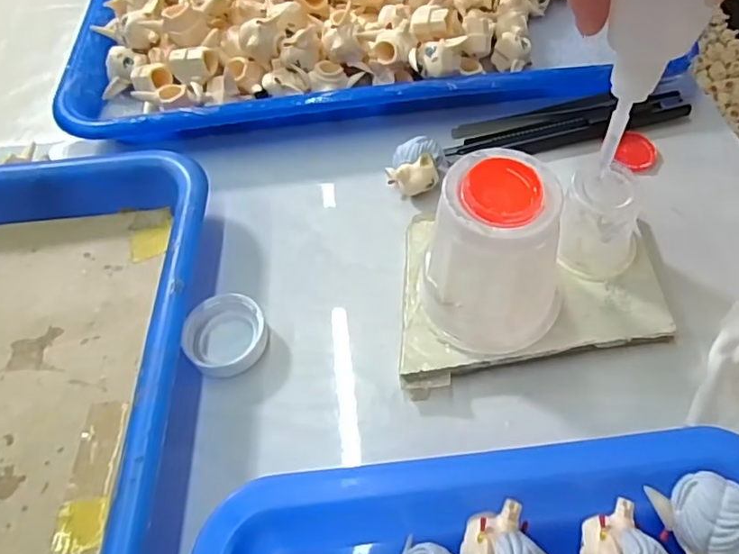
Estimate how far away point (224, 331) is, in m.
0.224
